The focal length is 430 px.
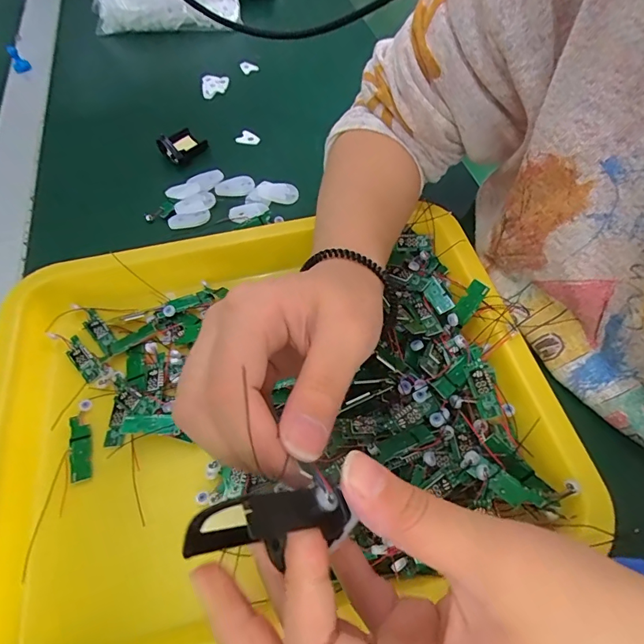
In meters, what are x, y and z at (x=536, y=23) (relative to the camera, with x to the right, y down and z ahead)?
(0.102, -0.142, 0.205)

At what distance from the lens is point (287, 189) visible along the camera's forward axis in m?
0.387

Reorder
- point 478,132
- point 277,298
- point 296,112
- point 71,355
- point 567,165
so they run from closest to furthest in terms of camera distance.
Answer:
1. point 277,298
2. point 567,165
3. point 478,132
4. point 71,355
5. point 296,112

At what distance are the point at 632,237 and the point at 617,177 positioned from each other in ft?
0.101

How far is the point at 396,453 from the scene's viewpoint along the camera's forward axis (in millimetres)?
235

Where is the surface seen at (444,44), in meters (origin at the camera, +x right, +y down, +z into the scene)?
(0.070, -0.157, 0.244)

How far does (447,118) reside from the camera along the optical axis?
0.893 feet

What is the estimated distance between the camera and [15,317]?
0.298 m

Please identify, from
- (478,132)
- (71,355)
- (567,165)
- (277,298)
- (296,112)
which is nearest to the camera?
(277,298)

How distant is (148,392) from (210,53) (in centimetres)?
54.8

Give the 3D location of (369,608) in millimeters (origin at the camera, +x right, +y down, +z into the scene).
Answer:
(17, 102, 153)

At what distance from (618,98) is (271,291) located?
0.593 ft

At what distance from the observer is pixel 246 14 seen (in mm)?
578

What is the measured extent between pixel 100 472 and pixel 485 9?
33.2 centimetres

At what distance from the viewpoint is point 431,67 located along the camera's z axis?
0.833 feet

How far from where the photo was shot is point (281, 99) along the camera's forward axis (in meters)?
0.555

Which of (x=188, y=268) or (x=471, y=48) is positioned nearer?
(x=471, y=48)

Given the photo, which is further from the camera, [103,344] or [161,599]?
[103,344]

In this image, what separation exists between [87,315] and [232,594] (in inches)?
9.96

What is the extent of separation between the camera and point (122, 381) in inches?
11.38

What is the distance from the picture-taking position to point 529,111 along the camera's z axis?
0.234m

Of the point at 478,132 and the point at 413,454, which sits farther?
the point at 478,132

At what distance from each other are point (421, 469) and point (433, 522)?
118mm
